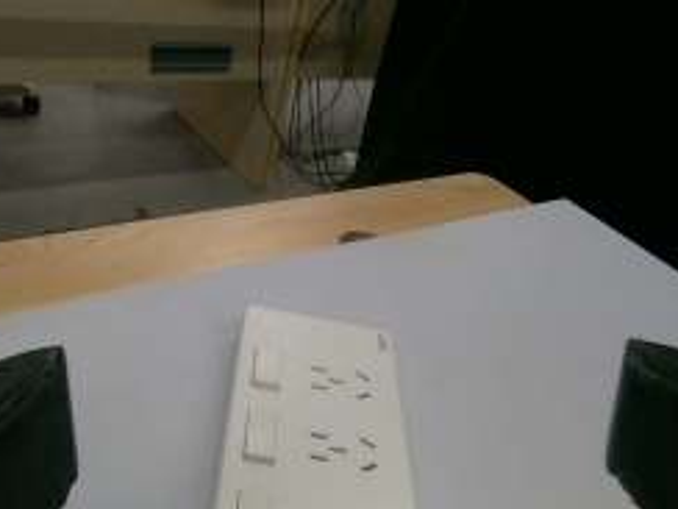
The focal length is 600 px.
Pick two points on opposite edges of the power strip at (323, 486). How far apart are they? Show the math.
Physical span ≈ 8.5 cm
Opposite edges: (218, 486), (409, 486)
Span in pixels = 409 − 218 = 191 px
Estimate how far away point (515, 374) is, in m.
0.383
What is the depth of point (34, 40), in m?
1.250
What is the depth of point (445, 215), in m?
0.580
